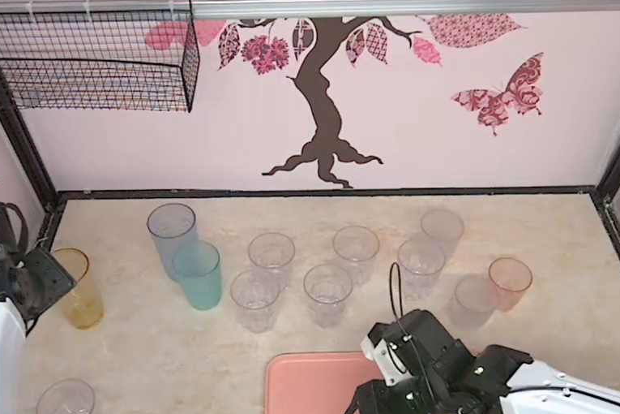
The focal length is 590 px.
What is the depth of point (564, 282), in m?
1.099
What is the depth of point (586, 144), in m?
1.213
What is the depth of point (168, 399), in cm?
95.1
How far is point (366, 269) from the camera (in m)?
1.088
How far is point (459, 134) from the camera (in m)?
1.183
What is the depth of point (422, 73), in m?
1.077
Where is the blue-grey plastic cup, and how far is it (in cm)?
(172, 226), 104.3 cm
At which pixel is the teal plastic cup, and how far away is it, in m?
(198, 265), 1.083 m
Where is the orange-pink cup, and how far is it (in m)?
(510, 278), 1.006 m
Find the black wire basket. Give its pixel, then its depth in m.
(147, 61), 0.811 m
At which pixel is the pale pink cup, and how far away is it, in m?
(475, 301), 1.051 m
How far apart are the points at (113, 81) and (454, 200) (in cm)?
71.5
